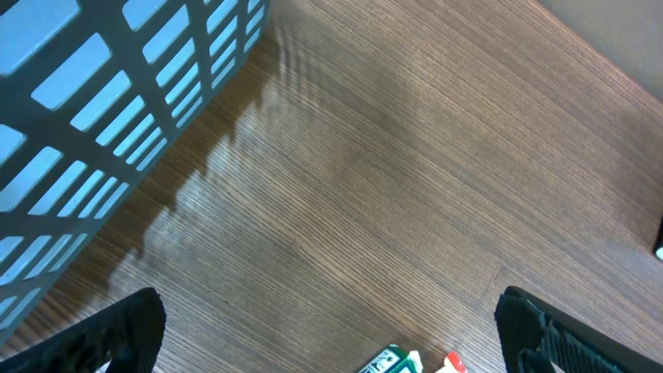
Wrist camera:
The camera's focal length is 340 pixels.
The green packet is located 0.179 metres from the end effector's fingertips.
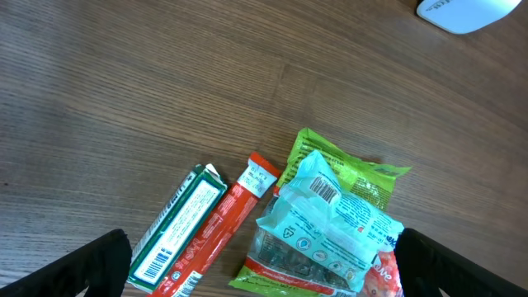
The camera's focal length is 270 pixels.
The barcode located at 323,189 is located 0.140 metres from the end effector's fingertips.
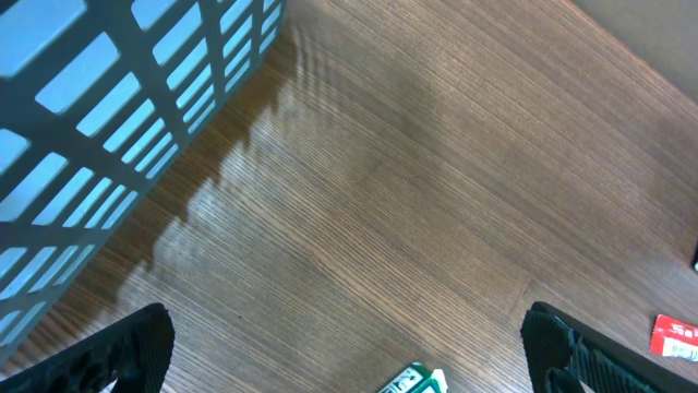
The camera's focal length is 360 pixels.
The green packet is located 0.181 metres from the end effector's fingertips.
